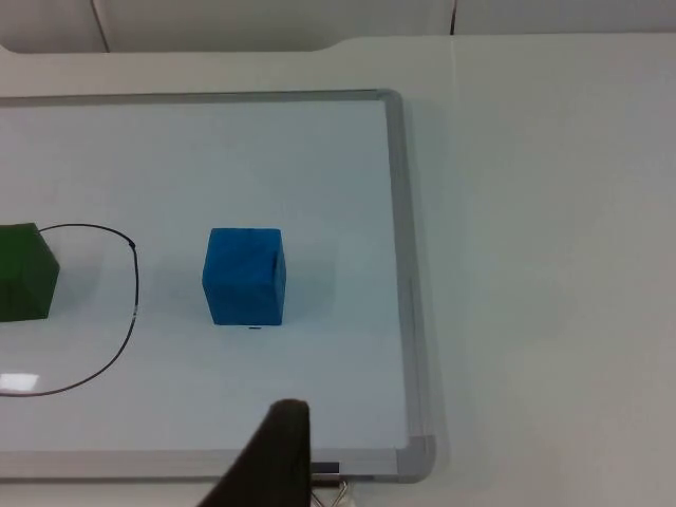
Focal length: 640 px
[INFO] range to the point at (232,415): 405mm
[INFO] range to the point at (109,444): 397mm
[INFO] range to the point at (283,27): 718mm
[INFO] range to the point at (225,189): 543mm
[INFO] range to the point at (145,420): 406mm
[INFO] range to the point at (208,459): 388mm
